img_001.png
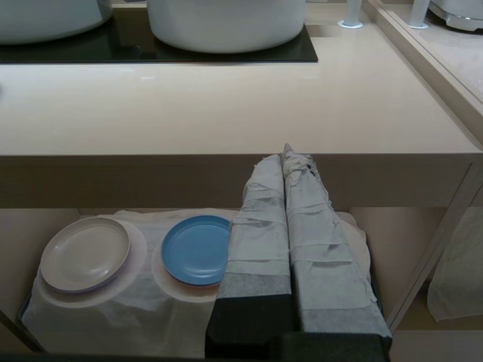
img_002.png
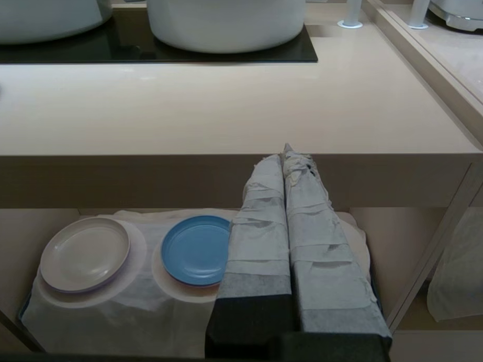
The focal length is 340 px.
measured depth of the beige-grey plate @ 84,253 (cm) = 78.7
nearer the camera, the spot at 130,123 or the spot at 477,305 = spot at 130,123
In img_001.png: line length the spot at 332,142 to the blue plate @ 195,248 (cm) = 49.0
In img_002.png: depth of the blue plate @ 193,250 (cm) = 78.7
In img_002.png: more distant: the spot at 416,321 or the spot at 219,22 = spot at 416,321
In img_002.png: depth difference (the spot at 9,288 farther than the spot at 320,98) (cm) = 23.0
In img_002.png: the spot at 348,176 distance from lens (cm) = 40.9
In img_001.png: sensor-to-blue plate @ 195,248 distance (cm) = 79.1
